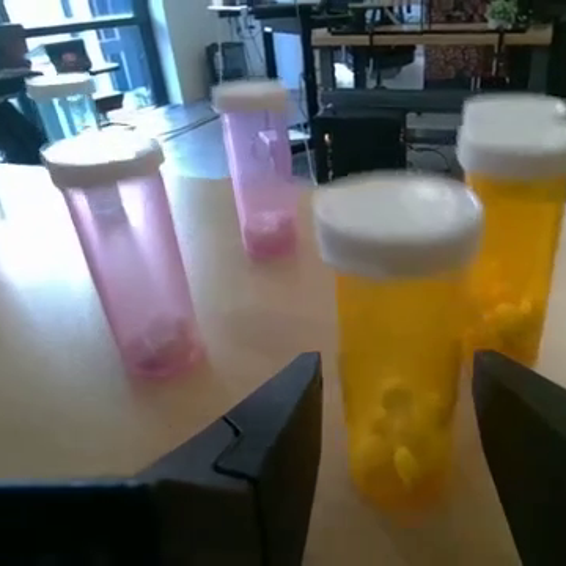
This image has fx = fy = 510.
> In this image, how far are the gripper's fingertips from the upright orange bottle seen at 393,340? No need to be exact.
1 inch.
